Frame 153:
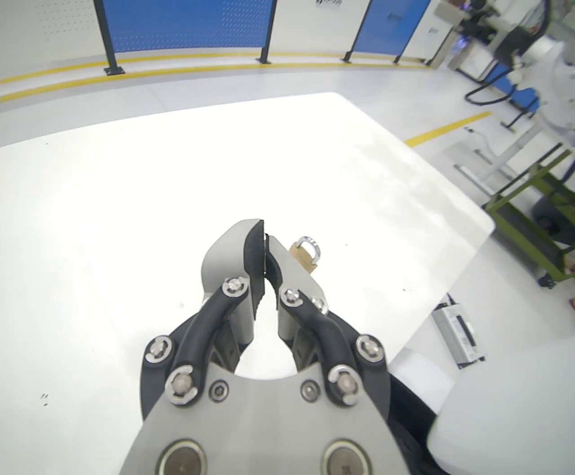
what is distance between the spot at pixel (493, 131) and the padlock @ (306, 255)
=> around 13.8 ft
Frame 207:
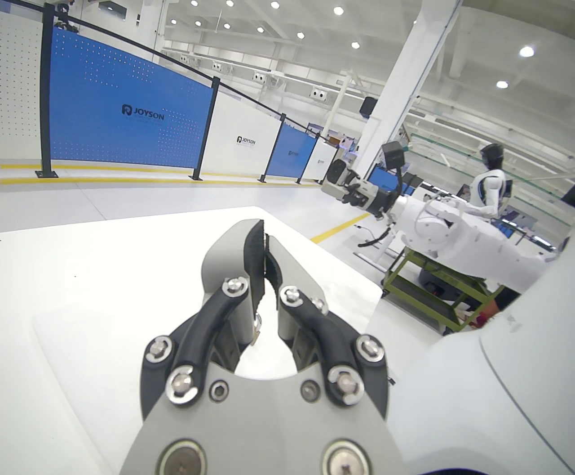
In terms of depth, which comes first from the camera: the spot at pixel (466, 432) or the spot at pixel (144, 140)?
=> the spot at pixel (466, 432)
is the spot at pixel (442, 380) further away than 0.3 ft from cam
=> yes
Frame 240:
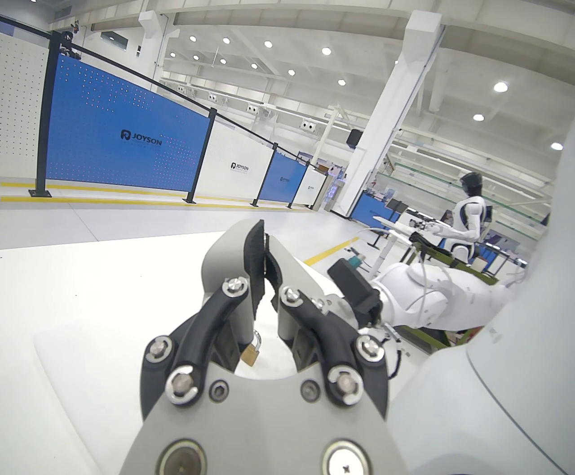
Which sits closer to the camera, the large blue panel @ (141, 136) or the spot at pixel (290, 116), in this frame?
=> the large blue panel @ (141, 136)
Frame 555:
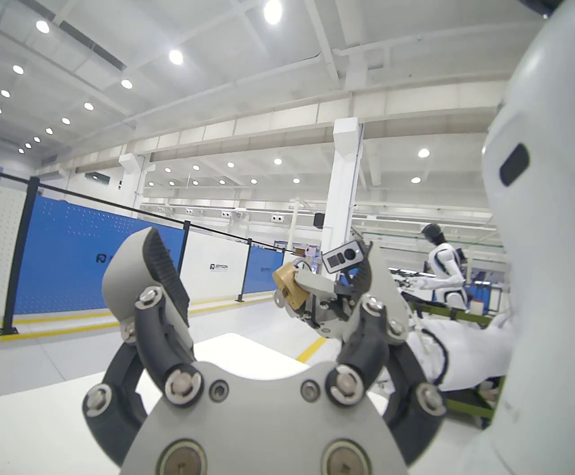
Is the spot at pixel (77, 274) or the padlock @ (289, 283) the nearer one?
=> the padlock @ (289, 283)
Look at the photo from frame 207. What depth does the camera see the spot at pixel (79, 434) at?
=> around 0.6 ft
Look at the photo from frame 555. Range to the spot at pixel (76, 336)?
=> around 5.1 ft
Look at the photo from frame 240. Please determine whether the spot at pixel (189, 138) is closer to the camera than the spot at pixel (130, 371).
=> no
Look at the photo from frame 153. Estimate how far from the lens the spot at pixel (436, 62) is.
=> around 12.2 ft
